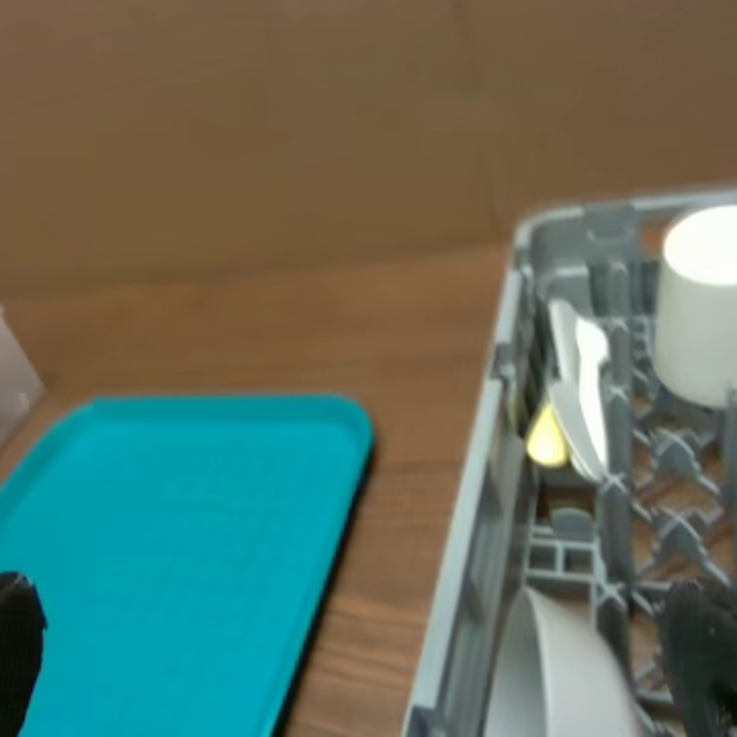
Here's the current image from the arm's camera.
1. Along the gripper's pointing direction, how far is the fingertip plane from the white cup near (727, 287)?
221 mm
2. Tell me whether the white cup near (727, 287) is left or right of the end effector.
right
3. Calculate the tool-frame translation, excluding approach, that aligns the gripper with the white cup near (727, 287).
right 172 mm, down 22 mm
